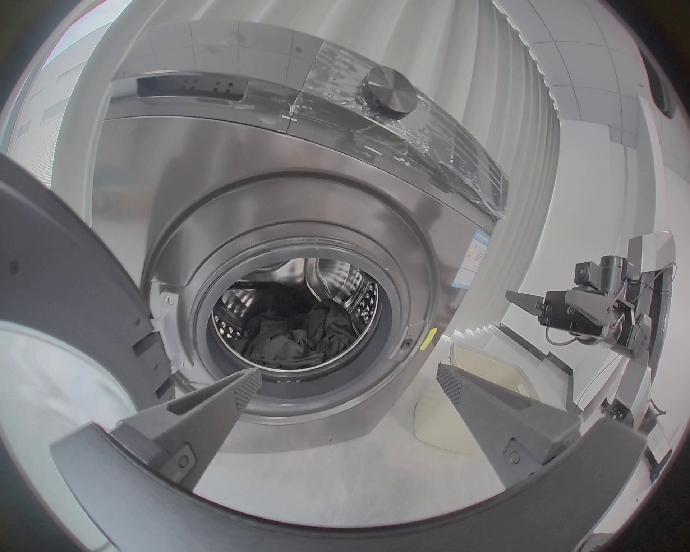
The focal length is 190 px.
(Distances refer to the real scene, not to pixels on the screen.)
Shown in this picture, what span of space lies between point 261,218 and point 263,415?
375 millimetres

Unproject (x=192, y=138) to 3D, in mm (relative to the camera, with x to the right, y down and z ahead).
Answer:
(-131, -119, 110)

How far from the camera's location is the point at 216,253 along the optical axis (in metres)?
0.169

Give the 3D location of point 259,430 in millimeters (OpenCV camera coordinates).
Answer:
(-187, 344, 317)

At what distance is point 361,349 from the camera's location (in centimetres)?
38.0

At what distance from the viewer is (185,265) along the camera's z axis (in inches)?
6.29

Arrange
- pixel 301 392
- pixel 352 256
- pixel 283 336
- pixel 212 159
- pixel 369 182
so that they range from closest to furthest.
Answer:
1. pixel 212 159
2. pixel 369 182
3. pixel 352 256
4. pixel 301 392
5. pixel 283 336

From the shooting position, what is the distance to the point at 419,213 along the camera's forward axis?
0.217 metres

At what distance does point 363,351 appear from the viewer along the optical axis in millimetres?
371

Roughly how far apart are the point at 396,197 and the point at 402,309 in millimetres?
178

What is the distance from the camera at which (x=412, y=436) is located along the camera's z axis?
1.807ft

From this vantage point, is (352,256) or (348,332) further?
(348,332)

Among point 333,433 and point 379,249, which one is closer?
point 379,249

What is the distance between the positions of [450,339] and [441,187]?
1.487 meters

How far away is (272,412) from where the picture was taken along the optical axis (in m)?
0.307

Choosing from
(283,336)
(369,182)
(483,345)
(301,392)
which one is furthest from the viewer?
(483,345)

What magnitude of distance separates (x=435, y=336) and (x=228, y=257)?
0.389 metres

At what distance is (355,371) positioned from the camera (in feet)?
1.168

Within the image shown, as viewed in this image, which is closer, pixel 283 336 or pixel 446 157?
pixel 446 157

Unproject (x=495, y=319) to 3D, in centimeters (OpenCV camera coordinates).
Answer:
(168.0, 48.9, 169.2)

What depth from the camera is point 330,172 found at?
0.544 ft

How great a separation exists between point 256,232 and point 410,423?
85.5 centimetres

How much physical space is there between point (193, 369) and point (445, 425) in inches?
28.54
